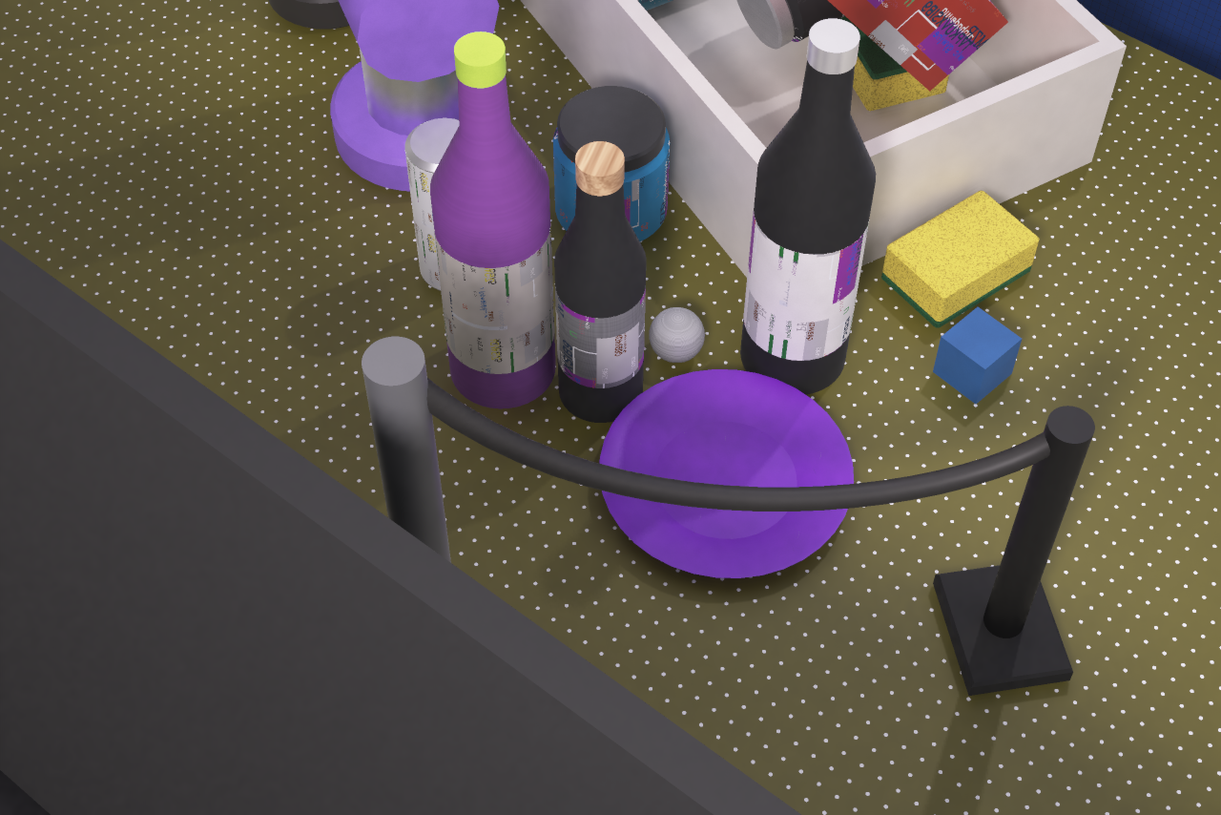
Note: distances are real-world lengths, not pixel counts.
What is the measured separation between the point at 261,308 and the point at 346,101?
192 millimetres

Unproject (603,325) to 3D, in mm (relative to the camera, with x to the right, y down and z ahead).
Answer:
(-5, -53, 1191)

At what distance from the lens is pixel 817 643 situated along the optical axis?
117.2cm

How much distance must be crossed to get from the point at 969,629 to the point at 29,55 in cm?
89.8

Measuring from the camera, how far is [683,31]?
1.517 meters

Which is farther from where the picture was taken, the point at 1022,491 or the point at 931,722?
the point at 1022,491

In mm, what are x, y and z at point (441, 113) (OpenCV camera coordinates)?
(-129, -224, 1386)

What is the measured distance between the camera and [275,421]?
1278 mm

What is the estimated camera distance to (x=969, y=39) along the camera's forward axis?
1.393m

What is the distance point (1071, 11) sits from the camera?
1.357 meters

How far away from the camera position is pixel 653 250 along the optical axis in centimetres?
137.4

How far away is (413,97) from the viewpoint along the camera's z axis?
1.366 meters

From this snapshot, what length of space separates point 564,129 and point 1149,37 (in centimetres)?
67.4

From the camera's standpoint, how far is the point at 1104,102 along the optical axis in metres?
1.376

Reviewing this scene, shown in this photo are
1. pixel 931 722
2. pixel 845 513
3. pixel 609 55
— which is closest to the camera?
pixel 931 722

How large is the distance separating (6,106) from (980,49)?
0.789 meters
